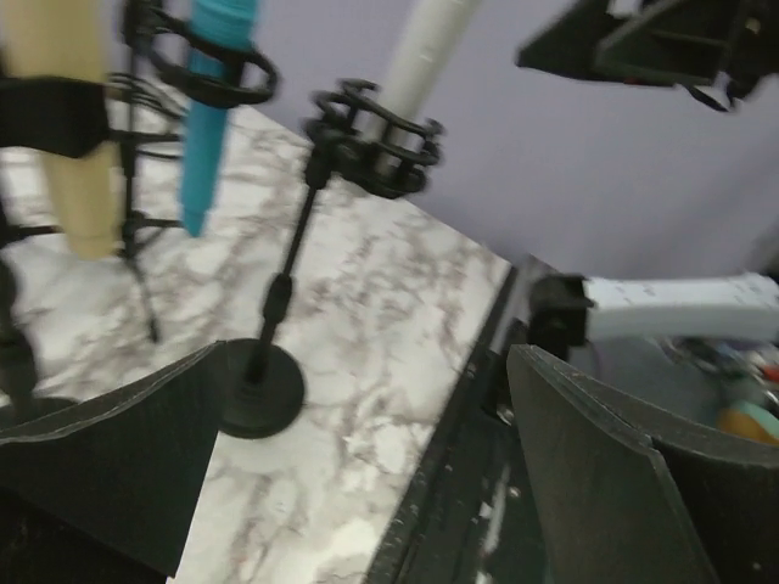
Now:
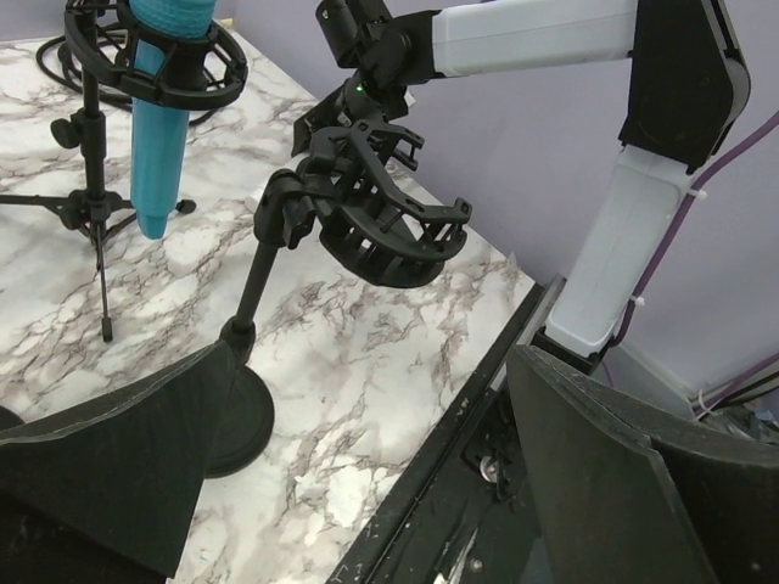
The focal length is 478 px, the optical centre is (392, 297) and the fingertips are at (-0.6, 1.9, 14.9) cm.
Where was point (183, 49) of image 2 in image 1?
[236, 57]
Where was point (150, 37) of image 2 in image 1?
[211, 49]
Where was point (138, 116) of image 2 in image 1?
[190, 120]
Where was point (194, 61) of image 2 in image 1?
[242, 68]
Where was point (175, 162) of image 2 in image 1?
[215, 162]
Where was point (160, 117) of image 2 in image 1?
[207, 119]
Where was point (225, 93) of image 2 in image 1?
[267, 93]
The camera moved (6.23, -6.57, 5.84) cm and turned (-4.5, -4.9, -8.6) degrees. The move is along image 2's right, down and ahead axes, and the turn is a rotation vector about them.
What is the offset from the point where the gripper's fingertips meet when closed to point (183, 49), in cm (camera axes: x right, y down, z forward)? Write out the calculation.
Match in image 1: (236, 57)
Lens distortion: small
Corrected for the turn = (236, 57) rotated by (4.5, 4.9, 8.6) degrees = (315, -5)
Parallax in x = 315 - 183 = 132 px
Pixels from centre = 315 - 392 = -77 px
Depth = (focal length * move right - pixels from centre * move ahead) / parallax = (478 * 6.23 - (-77) * 5.84) / 132 = (2977.94 - (-449.68)) / 132 = 3427.62 / 132 = 26.0 cm
Right of the camera ~ -11.5 cm
Down from the camera ~ -13.7 cm
From the fingertips = (right, down, depth) - fingertips = (-11.5, -13.7, 26.0) - (-0.6, 1.9, 14.9) = (-10.9, -15.6, 11.1) cm
If I closed now, would that point be between the fingertips? no
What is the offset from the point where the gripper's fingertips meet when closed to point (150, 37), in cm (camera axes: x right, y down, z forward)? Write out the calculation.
Match in image 1: (211, 49)
Lens distortion: small
Corrected for the turn = (211, 49) rotated by (4.5, 4.9, 8.6) degrees = (291, -16)
Parallax in x = 291 - 150 = 141 px
Pixels from centre = 291 - 392 = -101 px
Depth = (focal length * move right - pixels from centre * move ahead) / parallax = (478 * 6.23 - (-101) * 5.84) / 141 = (2977.94 - (-589.84)) / 141 = 3567.78 / 141 = 25.3 cm
Right of the camera ~ -13.0 cm
Down from the camera ~ -14.0 cm
From the fingertips = (right, down, depth) - fingertips = (-13.0, -14.0, 25.3) - (-0.6, 1.9, 14.9) = (-12.4, -15.9, 10.4) cm
If I closed now, would that point be between the fingertips? no
